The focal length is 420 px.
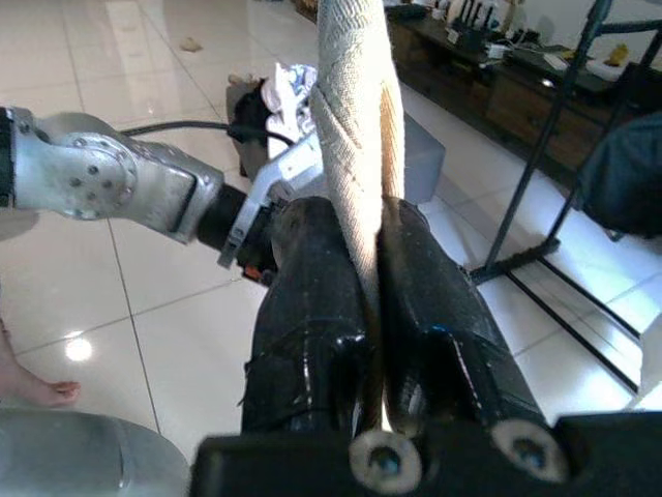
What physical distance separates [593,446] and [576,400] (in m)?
1.085

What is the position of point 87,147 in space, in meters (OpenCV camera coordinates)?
(-0.145, -0.056, 0.246)

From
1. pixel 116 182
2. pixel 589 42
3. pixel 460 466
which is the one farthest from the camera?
pixel 589 42

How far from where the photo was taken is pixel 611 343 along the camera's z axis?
3.391ft

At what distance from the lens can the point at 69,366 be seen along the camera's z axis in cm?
93.6

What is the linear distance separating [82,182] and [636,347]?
1.237m

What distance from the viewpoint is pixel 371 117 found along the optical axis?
68mm

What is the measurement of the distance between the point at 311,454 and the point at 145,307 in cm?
109.6

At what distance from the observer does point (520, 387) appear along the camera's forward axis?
67 millimetres

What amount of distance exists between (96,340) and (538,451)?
1.106 metres

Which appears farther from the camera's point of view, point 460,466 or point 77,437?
point 77,437

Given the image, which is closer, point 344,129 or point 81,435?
point 344,129

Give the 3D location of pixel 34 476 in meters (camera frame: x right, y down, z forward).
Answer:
(-0.180, 0.143, 0.252)

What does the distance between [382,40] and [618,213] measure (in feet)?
3.125

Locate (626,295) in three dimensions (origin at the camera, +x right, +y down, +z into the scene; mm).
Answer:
(811, 149, 1129)

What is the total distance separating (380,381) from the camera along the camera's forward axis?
6.8 cm

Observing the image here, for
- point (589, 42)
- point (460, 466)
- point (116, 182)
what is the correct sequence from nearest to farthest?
point (460, 466), point (116, 182), point (589, 42)

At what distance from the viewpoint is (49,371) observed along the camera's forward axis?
92.6cm

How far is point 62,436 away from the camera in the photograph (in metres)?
0.278

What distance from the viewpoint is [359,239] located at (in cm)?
6.7

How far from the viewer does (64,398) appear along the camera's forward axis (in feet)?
2.818

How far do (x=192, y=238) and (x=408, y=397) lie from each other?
0.255 metres
